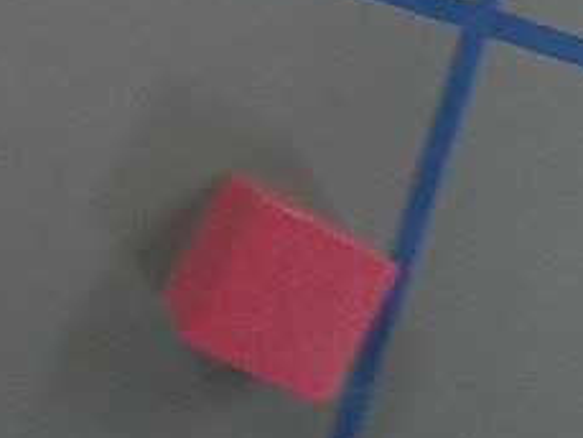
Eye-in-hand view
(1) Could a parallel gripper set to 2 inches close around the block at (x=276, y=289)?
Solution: no
